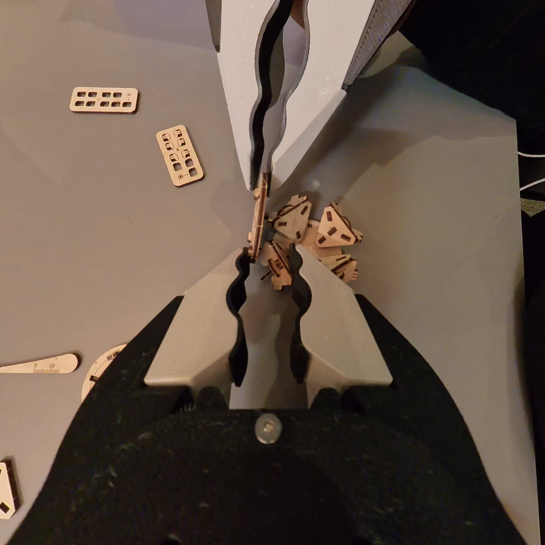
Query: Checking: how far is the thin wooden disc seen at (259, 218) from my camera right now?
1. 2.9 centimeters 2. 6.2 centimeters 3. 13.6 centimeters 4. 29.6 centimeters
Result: 3
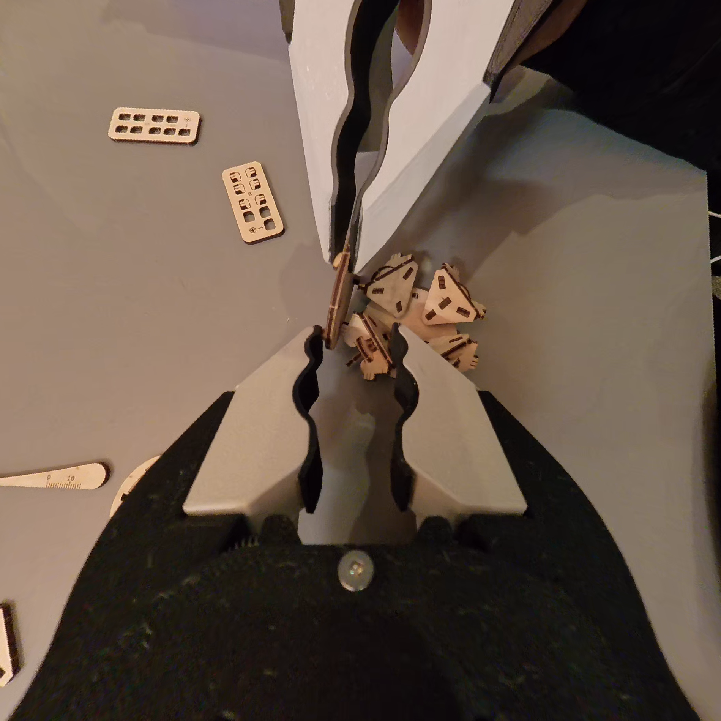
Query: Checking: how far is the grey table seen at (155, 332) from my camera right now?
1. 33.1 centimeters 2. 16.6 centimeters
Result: 2
